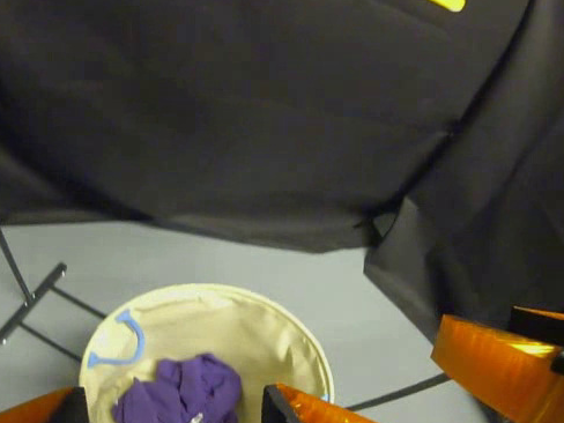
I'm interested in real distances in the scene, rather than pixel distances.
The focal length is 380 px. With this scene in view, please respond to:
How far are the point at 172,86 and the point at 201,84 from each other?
2.20 inches

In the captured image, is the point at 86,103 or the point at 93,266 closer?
the point at 86,103

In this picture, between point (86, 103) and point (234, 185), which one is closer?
point (86, 103)

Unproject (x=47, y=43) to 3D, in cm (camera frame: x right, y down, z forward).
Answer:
(-40.2, -36.7, 51.5)

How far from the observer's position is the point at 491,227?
91.9cm

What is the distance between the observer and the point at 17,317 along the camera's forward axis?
0.74m

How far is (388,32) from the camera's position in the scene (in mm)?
639

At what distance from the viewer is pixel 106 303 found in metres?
0.91

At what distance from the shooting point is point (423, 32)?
2.121 feet

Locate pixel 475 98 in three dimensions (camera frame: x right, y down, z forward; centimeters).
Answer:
(51.0, -31.1, 80.3)

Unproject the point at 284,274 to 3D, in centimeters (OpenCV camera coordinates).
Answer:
(1.4, 22.8, 117.8)

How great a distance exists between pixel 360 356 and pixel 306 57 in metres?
0.97

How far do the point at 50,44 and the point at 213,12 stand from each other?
0.31 m

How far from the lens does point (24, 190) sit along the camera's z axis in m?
0.78

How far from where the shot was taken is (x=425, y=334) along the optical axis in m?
1.21

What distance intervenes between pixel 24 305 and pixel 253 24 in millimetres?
942

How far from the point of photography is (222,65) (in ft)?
2.08

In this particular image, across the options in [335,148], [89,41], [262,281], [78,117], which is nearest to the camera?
[89,41]

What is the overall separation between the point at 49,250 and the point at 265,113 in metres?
0.78

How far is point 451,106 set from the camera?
2.662ft

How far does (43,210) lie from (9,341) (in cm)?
42.4

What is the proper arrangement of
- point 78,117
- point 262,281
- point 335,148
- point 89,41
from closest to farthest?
point 89,41
point 78,117
point 335,148
point 262,281

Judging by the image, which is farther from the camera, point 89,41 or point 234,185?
point 234,185
